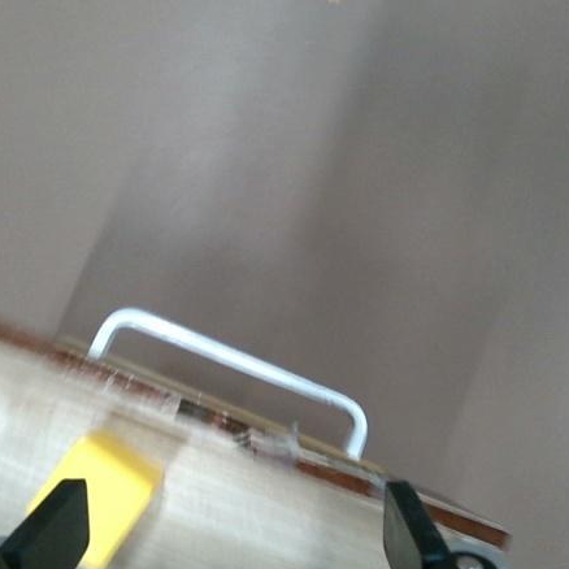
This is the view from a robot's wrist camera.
hand-frame displacement to the handle at [135, 318]: 7.5 cm left, 4.7 cm up, 16.6 cm forward
the yellow block at [121, 477] lateral side relative to the gripper: left
sensor-to-yellow block at [121, 477] distance: 26.7 cm
